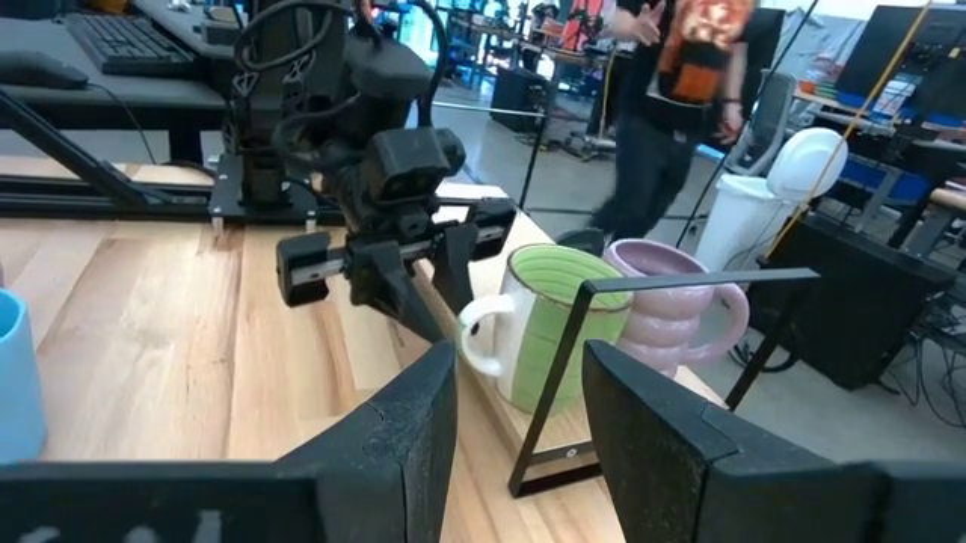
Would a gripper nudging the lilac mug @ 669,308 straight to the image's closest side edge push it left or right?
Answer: right
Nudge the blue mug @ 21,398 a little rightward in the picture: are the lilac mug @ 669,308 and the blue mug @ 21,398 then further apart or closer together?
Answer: closer together
